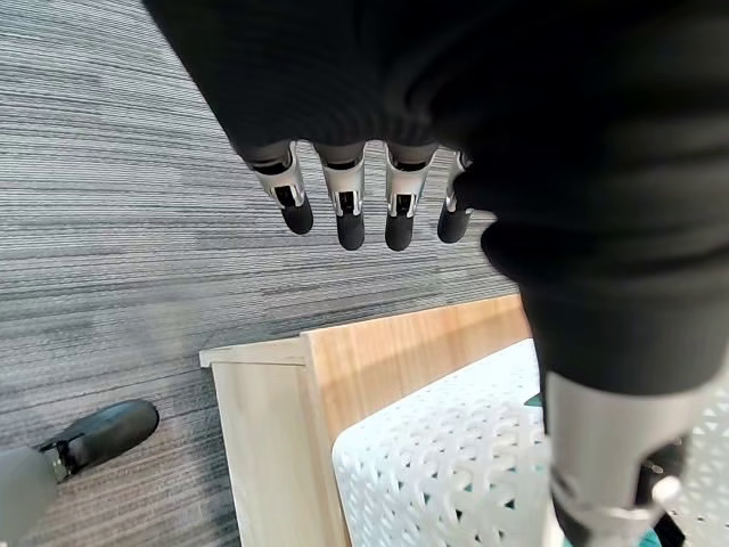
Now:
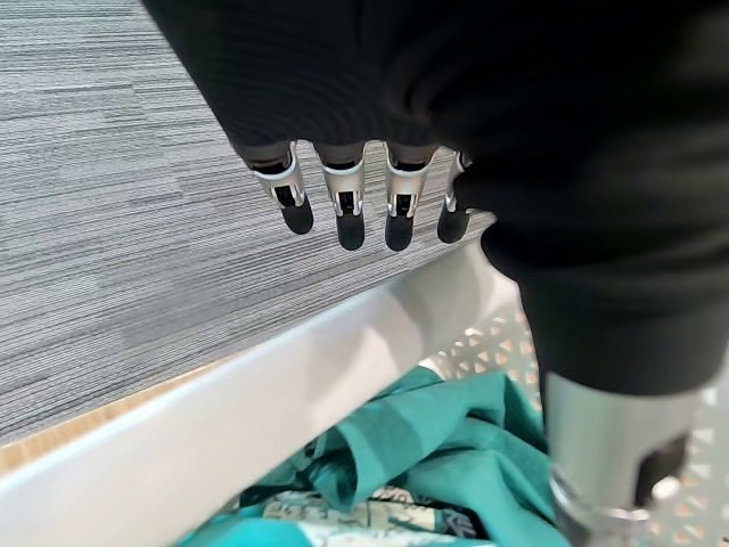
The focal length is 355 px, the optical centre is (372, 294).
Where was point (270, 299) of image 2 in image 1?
[326, 240]
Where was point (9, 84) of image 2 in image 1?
out of view
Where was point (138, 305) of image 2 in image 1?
[227, 214]
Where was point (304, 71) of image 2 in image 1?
on the gripper
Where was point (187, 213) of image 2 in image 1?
hidden
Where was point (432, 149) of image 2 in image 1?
on the gripper
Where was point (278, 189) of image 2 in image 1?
on the gripper
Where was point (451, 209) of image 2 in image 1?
on the gripper
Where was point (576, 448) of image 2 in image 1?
on the gripper
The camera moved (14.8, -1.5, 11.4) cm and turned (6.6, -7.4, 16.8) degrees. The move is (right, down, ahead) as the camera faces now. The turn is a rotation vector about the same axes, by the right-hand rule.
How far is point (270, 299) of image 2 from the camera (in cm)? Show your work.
Same point in image 1: (326, 240)
Lens distortion: small
Without the rotation = (326, 240) rotated by (-6.6, 7.4, -16.8) degrees = (364, 290)
Shift in x = 364 − 270 = 94 px
Pixels from centre = 364 − 372 = -8 px
Depth = (focal length × move right − pixels from centre × move ahead) ÷ shift = (355 × 14.8 − (-8) × 11.4) ÷ 94 = (5254 − (-91.2)) ÷ 94 = 5345.2 ÷ 94 = 56.9 cm
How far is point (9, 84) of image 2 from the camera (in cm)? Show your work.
Same point in image 1: out of view, so can't triangulate
Depth ≈ 49.2 cm
